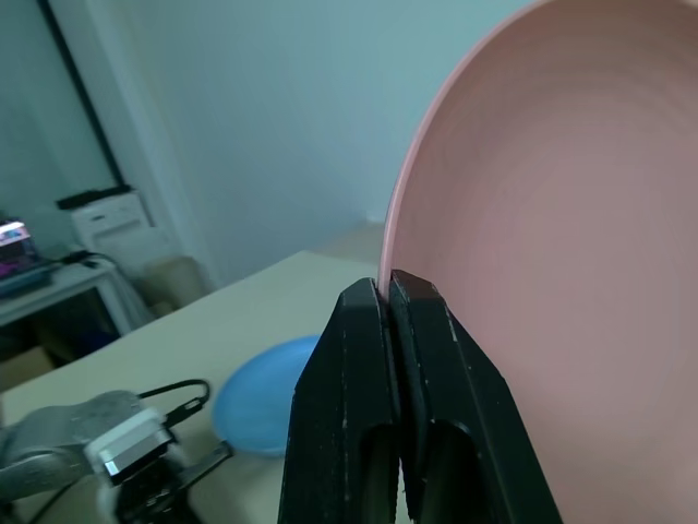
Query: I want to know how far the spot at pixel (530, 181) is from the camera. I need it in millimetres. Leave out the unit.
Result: 130
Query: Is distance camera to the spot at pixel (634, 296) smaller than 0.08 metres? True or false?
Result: false
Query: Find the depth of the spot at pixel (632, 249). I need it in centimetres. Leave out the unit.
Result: 14.0
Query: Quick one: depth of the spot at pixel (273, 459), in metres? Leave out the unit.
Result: 0.417
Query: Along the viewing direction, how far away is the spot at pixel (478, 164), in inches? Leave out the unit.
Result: 4.8
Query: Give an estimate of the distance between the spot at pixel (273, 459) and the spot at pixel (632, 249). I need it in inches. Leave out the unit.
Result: 14.8
